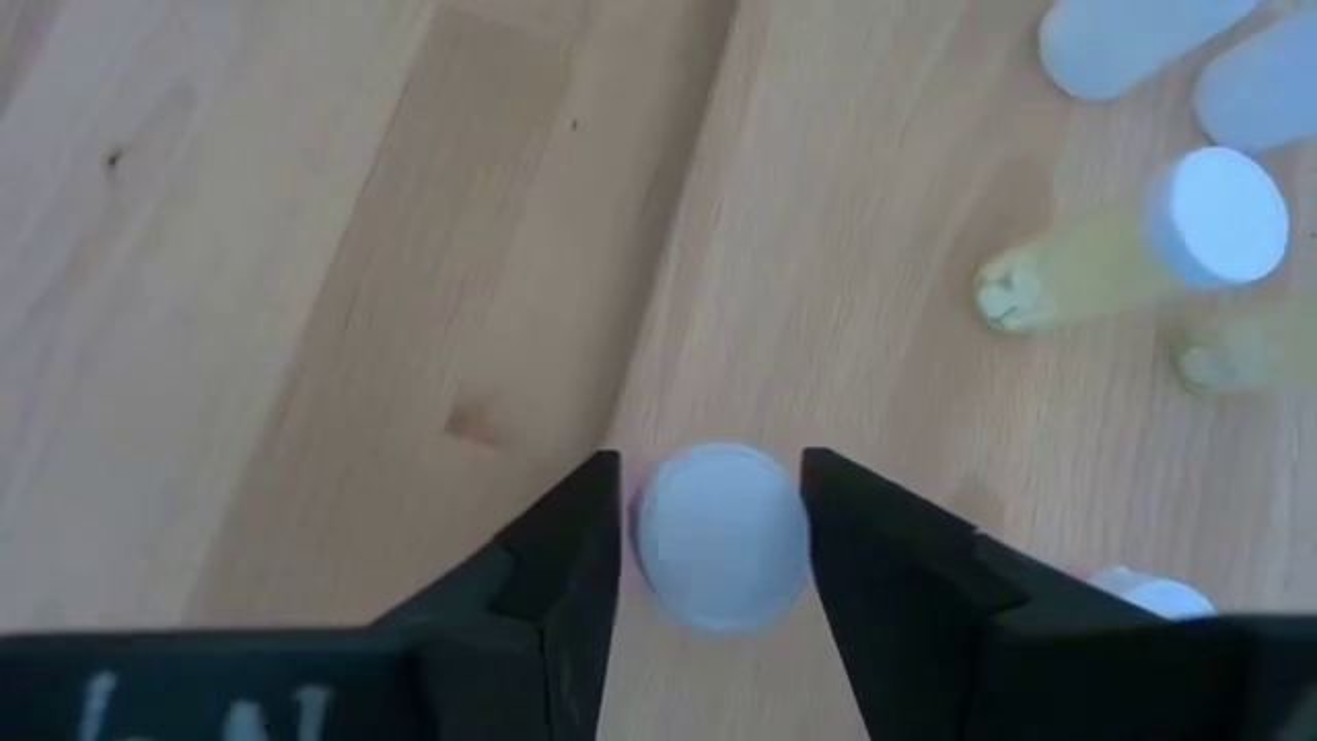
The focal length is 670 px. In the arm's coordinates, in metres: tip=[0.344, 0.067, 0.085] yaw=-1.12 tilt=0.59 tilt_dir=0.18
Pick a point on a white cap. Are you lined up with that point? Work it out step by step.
White cap: at (721, 517)
Spot straight below the gripper: (723, 480)
Gap right in the picture: about -0.005 m
Gap up in the picture: about -0.005 m
Picture right, in the arm's axes = (cos(yaw), sin(yaw)) = (cos(-1.12), sin(-1.12)) = (0.436, -0.900)
Picture up, in the arm's axes = (-sin(yaw), cos(yaw)) = (0.900, 0.436)
Move = gap right * picture right + gap up * picture up = -0.005 * (0.436, -0.900) + (-0.005) * (0.900, 0.436) = (-0.007, 0.002) m
Target = tip + move = (0.344, 0.067) + (-0.007, 0.002) = (0.337, 0.069) m
Length of the move = sqrt((-0.007)^2 + 0.002^2) = 0.007 m
Lined up (within 0.02 m)? 0.007 < 0.02, so yes
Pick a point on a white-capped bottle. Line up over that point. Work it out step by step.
White-capped bottle: at (1108, 40)
Spot straight below the gripper: (723, 480)
Gap right in the picture: about 0.117 m
Gap up in the picture: about 0.119 m
Picture right, in the arm's axes = (cos(yaw), sin(yaw)) = (cos(-1.12), sin(-1.12)) = (0.436, -0.900)
Picture up, in the arm's axes = (-sin(yaw), cos(yaw)) = (0.900, 0.436)
Move = gap right * picture right + gap up * picture up = 0.117 * (0.436, -0.900) + 0.119 * (0.900, 0.436) = (0.158, -0.053) m
Target = tip + move = (0.344, 0.067) + (0.158, -0.053) = (0.502, 0.014) m
Length of the move = sqrt(0.158^2 + (-0.053)^2) = 0.167 m
Already lined up (within 0.02 m)? 0.167 >= 0.02, so no
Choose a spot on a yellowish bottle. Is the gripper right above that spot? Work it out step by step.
Yellowish bottle: at (1246, 350)
Spot straight below the gripper: (723, 480)
Gap right in the picture: about 0.147 m
Gap up in the picture: about 0.035 m
Picture right, in the arm's axes = (cos(yaw), sin(yaw)) = (cos(-1.12), sin(-1.12)) = (0.436, -0.900)
Picture up, in the arm's axes = (-sin(yaw), cos(yaw)) = (0.900, 0.436)
Move = gap right * picture right + gap up * picture up = 0.147 * (0.436, -0.900) + 0.035 * (0.900, 0.436) = (0.096, -0.117) m
Target = tip + move = (0.344, 0.067) + (0.096, -0.117) = (0.440, -0.050) m
Length of the move = sqrt(0.096^2 + (-0.117)^2) = 0.151 m
Lined up (within 0.02 m)? 0.151 >= 0.02, so no
